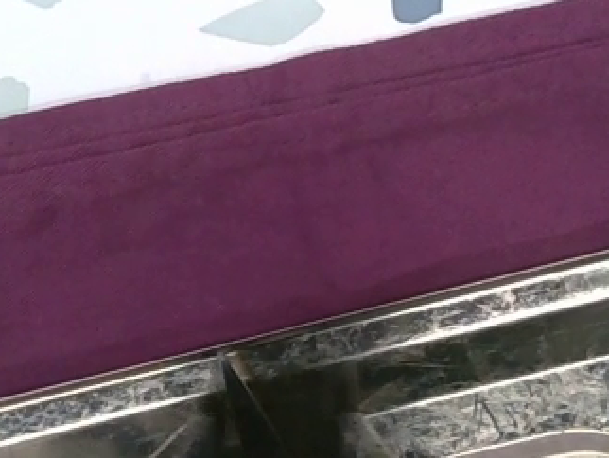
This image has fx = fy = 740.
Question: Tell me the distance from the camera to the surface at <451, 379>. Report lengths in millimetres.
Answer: Approximately 143 mm.

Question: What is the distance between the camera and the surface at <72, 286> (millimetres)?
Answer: Around 148 mm.

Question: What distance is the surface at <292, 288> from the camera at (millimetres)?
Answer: Somewhere near 146 mm.

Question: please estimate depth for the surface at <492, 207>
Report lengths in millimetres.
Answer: Close to 144 mm.

